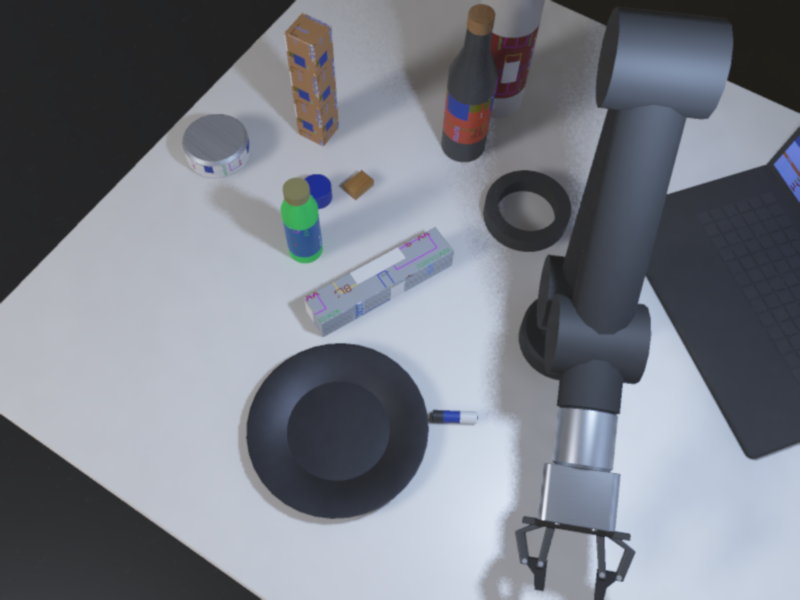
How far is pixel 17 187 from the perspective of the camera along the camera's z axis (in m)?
2.15

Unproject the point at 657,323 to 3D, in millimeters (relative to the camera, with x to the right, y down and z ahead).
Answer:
(313, 29, 977)

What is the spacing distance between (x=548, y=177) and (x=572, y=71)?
0.21 meters

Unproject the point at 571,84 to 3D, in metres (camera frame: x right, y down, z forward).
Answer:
(0.244, -0.307, 1.145)

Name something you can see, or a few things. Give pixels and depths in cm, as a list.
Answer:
- bottle [301,221]: 92.0 cm
- cylinder [320,189]: 102.4 cm

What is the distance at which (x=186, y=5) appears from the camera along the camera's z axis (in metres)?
2.46

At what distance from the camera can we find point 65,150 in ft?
7.24

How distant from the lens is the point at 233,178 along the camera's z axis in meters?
1.06

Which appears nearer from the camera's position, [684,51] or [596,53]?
[684,51]

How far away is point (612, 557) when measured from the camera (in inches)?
33.52

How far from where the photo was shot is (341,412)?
2.997 feet

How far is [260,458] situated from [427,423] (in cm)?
18.7

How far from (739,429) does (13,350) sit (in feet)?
2.76

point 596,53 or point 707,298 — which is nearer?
point 707,298

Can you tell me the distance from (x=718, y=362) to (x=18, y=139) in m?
1.98

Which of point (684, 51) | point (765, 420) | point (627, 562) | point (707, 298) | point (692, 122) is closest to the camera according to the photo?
point (684, 51)

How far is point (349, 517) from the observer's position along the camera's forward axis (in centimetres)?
84.9

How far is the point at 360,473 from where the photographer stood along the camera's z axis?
882 millimetres
